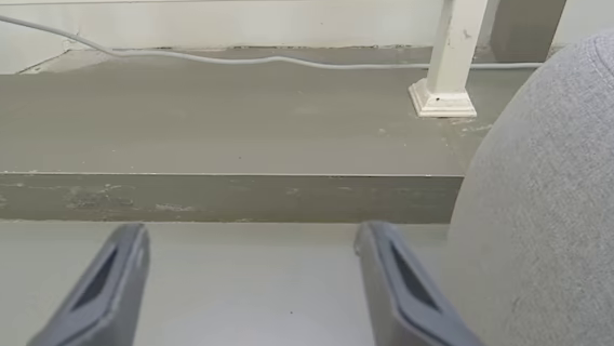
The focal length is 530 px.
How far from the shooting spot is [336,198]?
62.5cm

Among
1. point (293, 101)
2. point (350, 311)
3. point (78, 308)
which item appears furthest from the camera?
point (293, 101)

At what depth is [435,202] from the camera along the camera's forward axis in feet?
2.088

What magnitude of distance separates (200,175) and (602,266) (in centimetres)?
43.5

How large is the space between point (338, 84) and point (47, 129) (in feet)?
1.333

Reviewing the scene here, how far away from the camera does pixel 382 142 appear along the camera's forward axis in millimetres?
661

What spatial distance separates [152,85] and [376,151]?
0.340m

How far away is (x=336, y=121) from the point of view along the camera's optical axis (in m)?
0.693

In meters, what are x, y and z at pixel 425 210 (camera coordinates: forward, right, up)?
(0.642, 0.136, -0.044)

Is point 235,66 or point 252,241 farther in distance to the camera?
point 235,66

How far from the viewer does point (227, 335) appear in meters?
0.516

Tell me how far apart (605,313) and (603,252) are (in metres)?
0.027

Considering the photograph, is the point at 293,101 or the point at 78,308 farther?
the point at 293,101

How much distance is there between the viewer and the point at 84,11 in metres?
0.827

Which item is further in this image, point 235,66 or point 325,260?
point 235,66

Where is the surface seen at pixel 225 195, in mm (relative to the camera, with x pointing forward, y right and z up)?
(616, -96, -26)

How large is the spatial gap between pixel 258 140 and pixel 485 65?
0.385 meters

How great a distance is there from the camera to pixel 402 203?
0.634 meters

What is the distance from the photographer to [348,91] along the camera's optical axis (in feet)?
2.484

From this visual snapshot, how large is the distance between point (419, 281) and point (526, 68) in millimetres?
826

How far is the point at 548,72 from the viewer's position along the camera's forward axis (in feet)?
1.100

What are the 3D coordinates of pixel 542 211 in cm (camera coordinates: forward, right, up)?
(28.8, 11.9, -2.0)

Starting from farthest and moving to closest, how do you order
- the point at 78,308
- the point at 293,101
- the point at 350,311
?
1. the point at 293,101
2. the point at 350,311
3. the point at 78,308
